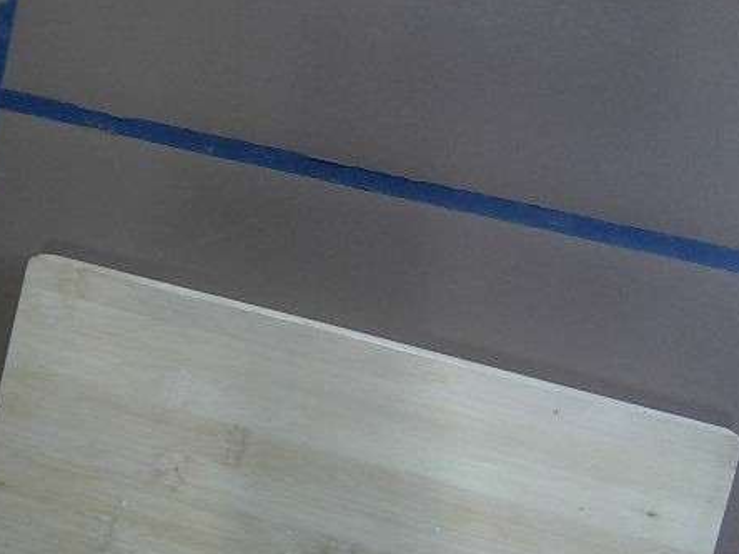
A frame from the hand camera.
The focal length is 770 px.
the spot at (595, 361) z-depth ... 35.7 centimetres
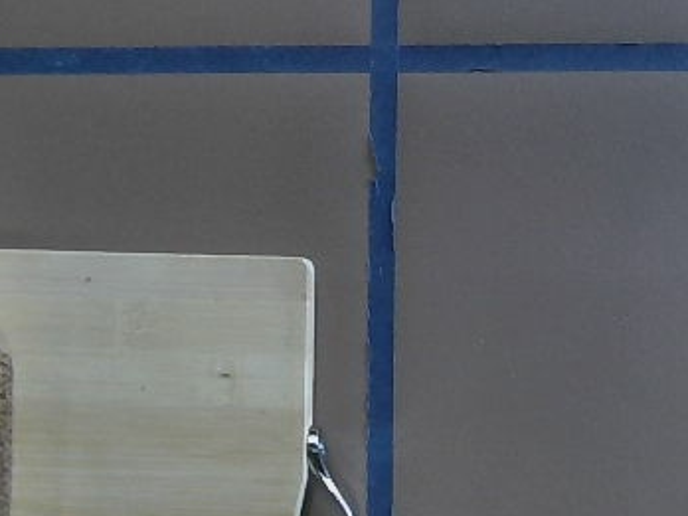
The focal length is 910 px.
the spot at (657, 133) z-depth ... 33.7 centimetres
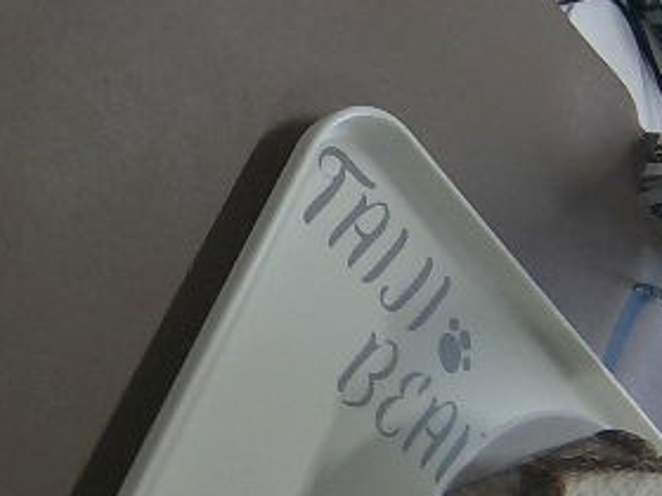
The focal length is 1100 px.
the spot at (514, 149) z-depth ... 43.2 centimetres
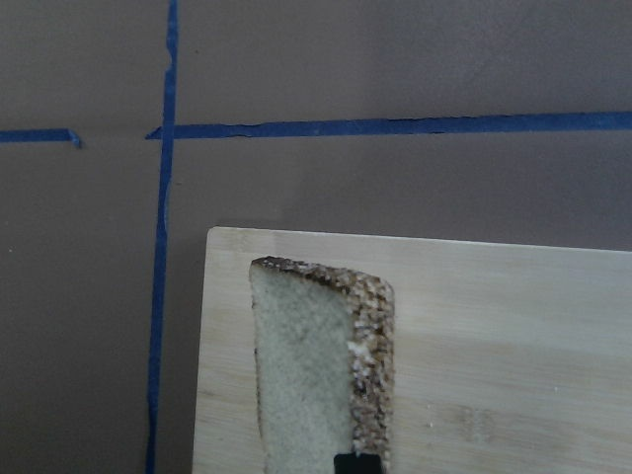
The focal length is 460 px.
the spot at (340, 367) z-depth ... 16.3 centimetres
